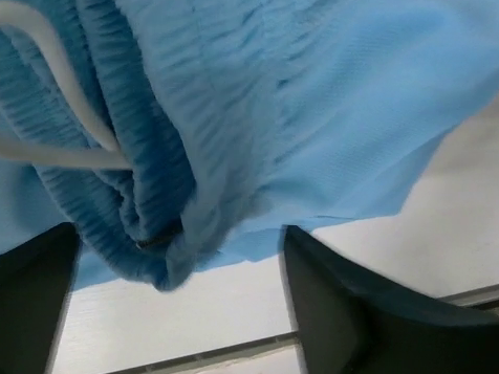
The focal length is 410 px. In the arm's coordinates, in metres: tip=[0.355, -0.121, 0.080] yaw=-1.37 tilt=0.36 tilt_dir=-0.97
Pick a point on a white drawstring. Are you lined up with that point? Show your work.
White drawstring: pixel (110, 157)
Where the gripper would land: (136, 135)
Gap right in the image ~ -0.017 m
Gap up in the image ~ 0.026 m (measured in the arm's xy plane; from this camera angle, the point appears below the landing spot)
Image right, in the arm's axes = (cos(yaw), sin(yaw)) = (cos(-1.37), sin(-1.37)) = (0.199, -0.980)
Image up, in the arm's axes = (-sin(yaw), cos(yaw)) = (0.980, 0.199)
Move = gap right * image right + gap up * image up = -0.017 * (0.199, -0.980) + 0.026 * (0.980, 0.199) = (0.022, 0.022) m
New position = tip + move = (0.355, -0.121) + (0.022, 0.022) = (0.377, -0.099) m
Length of the move = sqrt(0.022**2 + 0.022**2) = 0.031 m
Lined up (within 0.02 m)? 0.031 >= 0.02, so no
